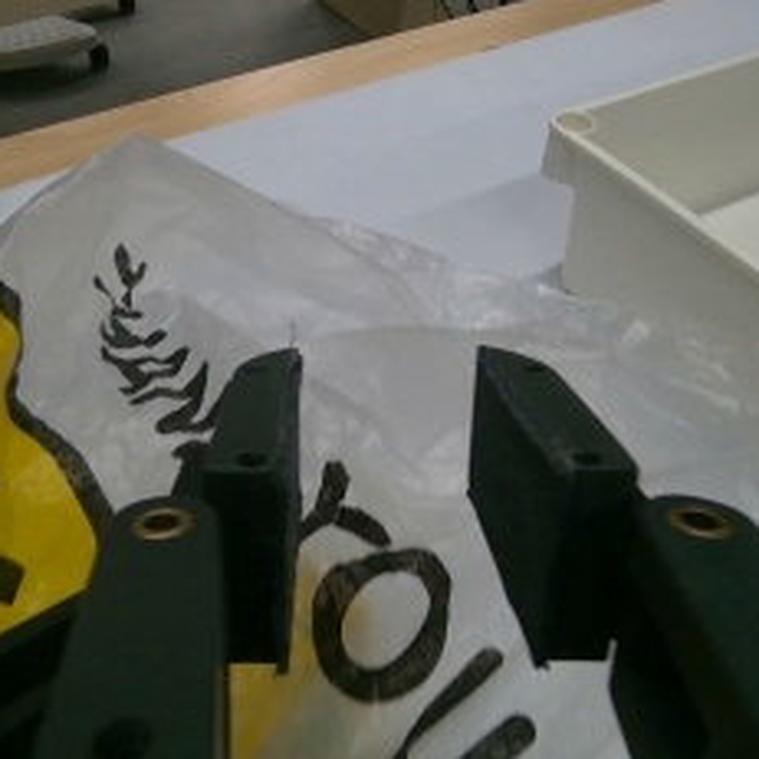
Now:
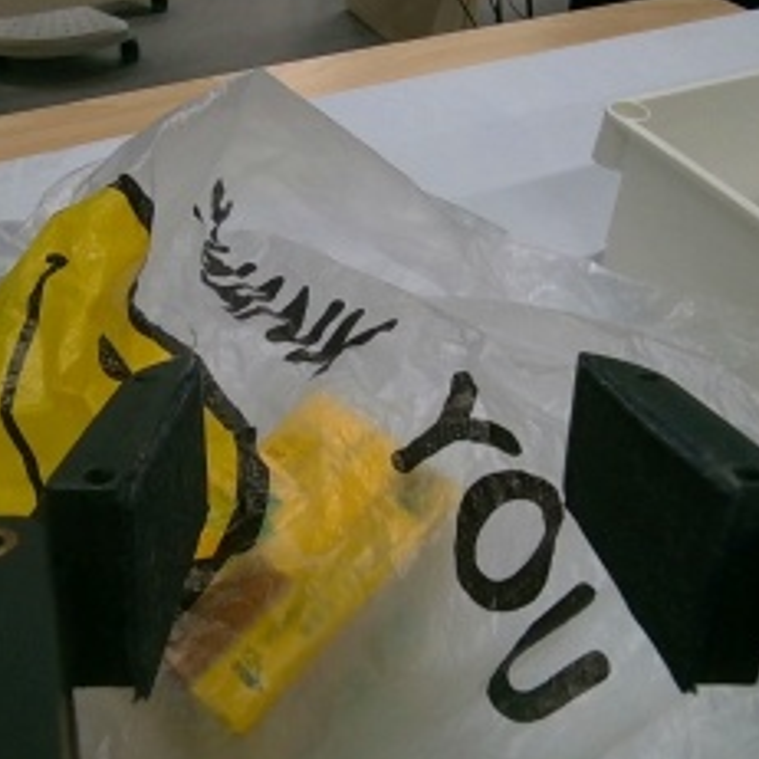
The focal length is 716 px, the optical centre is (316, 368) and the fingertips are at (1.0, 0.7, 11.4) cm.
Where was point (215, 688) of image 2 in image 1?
out of view
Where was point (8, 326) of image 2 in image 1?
out of view
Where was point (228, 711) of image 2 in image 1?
out of view
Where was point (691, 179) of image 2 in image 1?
[634, 190]
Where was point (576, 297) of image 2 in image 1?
[525, 321]
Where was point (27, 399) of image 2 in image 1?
out of view
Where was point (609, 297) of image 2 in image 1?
[560, 319]
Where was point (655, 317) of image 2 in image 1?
[610, 337]
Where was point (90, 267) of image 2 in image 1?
out of view
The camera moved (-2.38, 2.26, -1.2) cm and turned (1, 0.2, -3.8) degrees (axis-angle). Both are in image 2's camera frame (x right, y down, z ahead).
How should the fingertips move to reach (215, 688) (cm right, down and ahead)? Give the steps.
Same point in image 1: out of view, so can't triangulate
Depth: about 11.4 cm
Right of the camera = (x - centre x) * depth / focal length = (215 - 316) * 11.4 / 716 = -1.6 cm
Down from the camera = (y - centre y) * depth / focal length = (688 - 368) * 11.4 / 716 = 5.1 cm
From the fingertips = (right, down, depth) - fingertips = (-1.6, 5.1, 11.4) - (1.0, 0.7, 11.4) = (-2.6, 4.4, 0.0) cm
Would closing now pinch that exact spot? no
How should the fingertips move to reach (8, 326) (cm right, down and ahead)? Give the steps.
Same point in image 1: out of view, so can't triangulate
Depth: about 14.7 cm
Right of the camera = (x - centre x) * depth / focal length = (8 - 316) * 14.7 / 716 = -6.3 cm
Down from the camera = (y - centre y) * depth / focal length = (326 - 368) * 14.7 / 716 = -0.9 cm
From the fingertips = (right, down, depth) - fingertips = (-6.3, -0.9, 14.7) - (1.0, 0.7, 11.4) = (-7.3, -1.6, 3.3) cm
Would closing now pinch that exact spot? no
